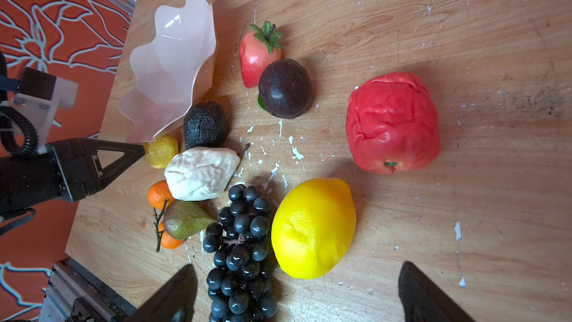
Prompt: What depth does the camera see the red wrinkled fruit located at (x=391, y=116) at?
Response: roughly 15.3 cm

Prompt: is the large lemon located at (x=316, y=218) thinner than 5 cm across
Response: no

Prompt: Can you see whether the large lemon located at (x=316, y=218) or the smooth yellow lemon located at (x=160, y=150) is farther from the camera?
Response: the smooth yellow lemon

